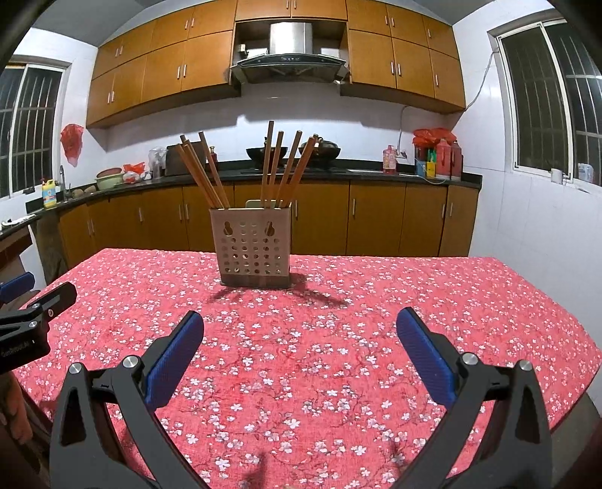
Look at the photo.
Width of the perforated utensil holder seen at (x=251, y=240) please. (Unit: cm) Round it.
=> 13
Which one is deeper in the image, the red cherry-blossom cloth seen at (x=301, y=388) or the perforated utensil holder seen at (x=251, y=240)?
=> perforated utensil holder
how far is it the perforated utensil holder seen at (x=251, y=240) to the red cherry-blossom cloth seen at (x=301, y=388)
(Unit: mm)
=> 245
